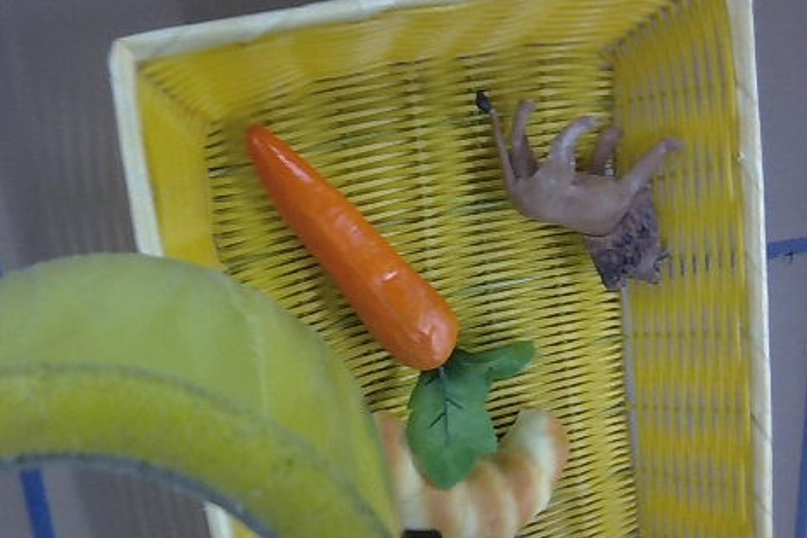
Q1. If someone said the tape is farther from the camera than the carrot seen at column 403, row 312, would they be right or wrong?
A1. Wrong.

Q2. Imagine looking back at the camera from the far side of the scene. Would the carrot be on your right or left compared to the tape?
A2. Left.

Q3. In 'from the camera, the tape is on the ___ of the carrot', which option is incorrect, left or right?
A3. Right.

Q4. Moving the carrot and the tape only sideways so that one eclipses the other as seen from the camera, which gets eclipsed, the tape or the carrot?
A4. The carrot.

